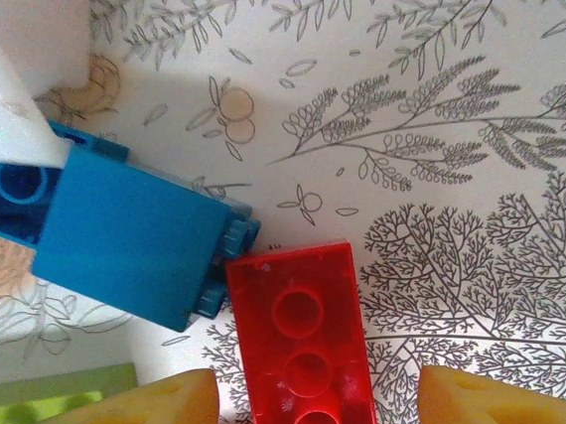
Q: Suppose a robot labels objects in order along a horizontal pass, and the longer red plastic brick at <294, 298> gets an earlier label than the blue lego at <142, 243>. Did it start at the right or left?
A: Right
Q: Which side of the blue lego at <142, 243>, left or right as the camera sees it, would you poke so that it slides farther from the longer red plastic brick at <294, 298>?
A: Right
